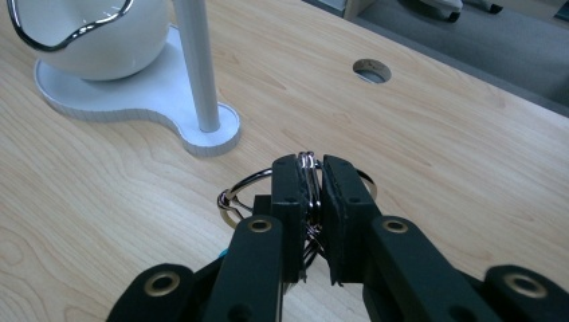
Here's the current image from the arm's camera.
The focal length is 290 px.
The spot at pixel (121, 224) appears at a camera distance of 9 in.
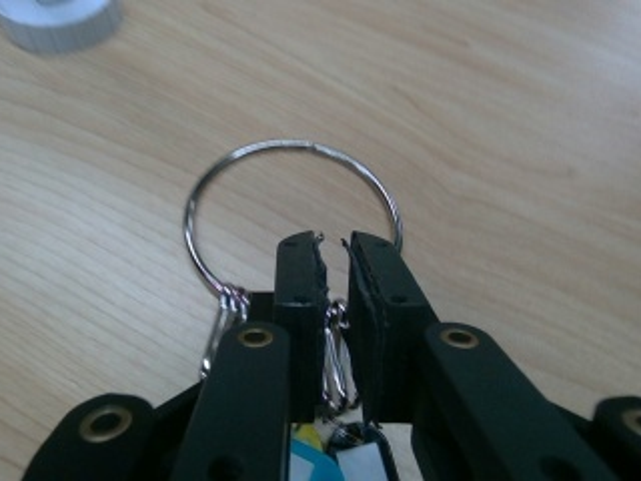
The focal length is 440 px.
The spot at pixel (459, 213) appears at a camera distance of 8 in.
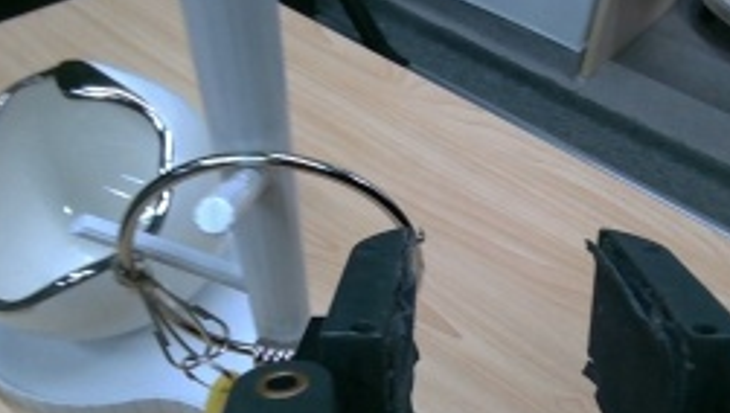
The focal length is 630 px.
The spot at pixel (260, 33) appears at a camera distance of 6 in.
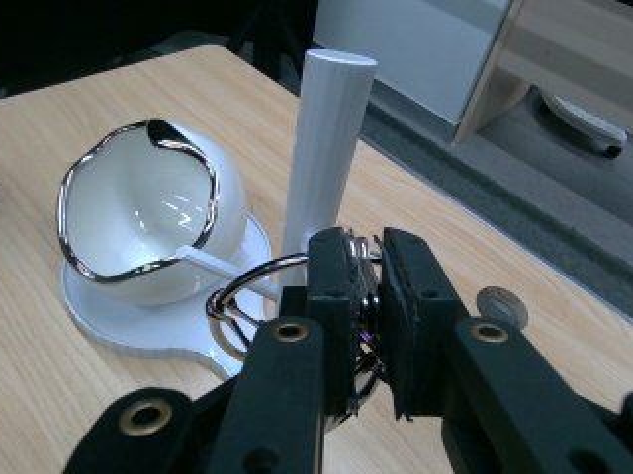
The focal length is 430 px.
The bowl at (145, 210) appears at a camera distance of 14 in.
